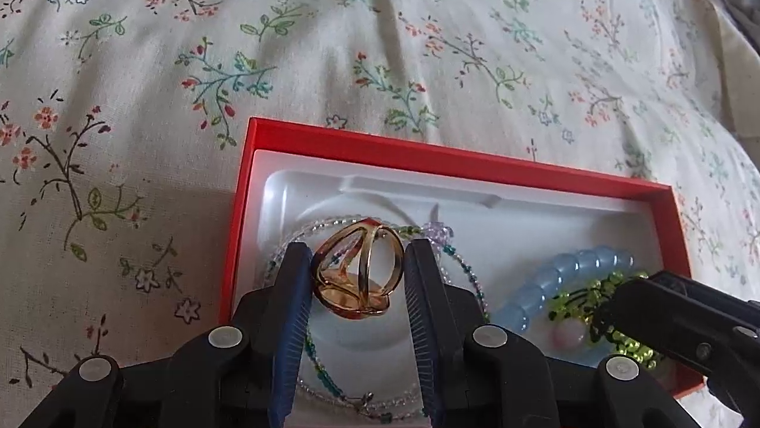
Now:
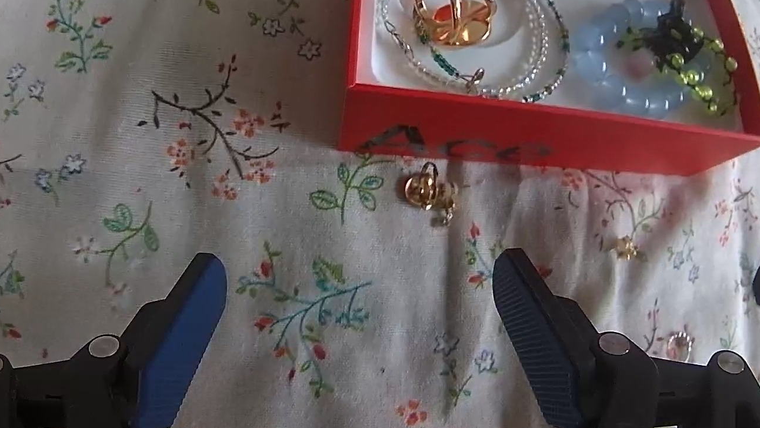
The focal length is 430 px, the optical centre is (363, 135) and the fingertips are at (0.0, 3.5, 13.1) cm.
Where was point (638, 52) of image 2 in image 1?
[567, 323]
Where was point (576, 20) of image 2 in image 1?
[499, 296]
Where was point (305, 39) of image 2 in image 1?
[182, 297]
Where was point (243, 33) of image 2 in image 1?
[115, 285]
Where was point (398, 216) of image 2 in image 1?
out of view
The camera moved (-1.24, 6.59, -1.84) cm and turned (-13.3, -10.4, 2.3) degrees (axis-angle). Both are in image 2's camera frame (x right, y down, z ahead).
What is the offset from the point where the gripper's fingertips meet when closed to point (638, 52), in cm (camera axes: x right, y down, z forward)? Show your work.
Same point in image 1: (567, 323)
Lens distortion: too large to triangulate
Depth by eye ≈ 14.4 cm
Right of the camera ≈ 11.0 cm
Down from the camera ≈ -3.3 cm
From the fingertips = (right, down, depth) − fingertips = (11.0, -3.3, 14.4) − (0.0, 3.5, 13.1) = (11.0, -6.8, 1.3) cm
Between the fingers? no
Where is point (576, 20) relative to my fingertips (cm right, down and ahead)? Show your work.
Same point in image 1: (499, 296)
Lens distortion: too large to triangulate
Depth by eye ≈ 14.7 cm
Right of the camera ≈ 8.3 cm
Down from the camera ≈ -4.4 cm
From the fingertips = (right, down, depth) − fingertips = (8.3, -4.4, 14.7) − (0.0, 3.5, 13.1) = (8.3, -7.9, 1.6) cm
Between the fingers? no
